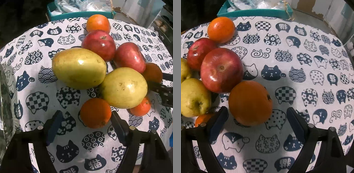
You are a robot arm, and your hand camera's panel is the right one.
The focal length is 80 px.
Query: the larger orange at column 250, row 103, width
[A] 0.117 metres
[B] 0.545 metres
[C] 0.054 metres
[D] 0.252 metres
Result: C
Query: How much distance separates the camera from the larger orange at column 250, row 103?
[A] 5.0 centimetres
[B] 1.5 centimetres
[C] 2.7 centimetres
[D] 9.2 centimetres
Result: D
